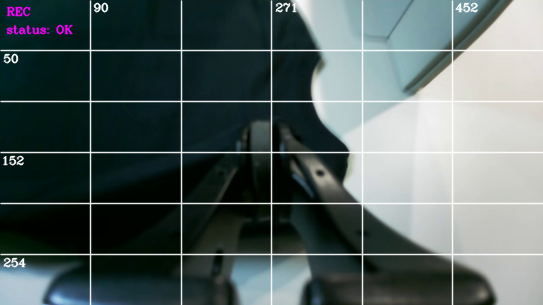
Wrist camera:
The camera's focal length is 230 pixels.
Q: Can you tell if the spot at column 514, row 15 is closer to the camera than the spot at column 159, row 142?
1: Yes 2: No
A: 2
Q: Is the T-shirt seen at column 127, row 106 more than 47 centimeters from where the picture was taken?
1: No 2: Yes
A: 1
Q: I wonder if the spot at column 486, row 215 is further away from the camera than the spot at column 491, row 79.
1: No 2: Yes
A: 1
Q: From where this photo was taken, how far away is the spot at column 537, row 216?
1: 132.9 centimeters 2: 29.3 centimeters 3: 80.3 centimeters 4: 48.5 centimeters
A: 2
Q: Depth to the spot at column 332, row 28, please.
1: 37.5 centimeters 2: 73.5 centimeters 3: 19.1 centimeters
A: 1
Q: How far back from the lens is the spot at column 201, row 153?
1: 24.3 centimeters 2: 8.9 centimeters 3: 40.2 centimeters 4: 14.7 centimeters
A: 1
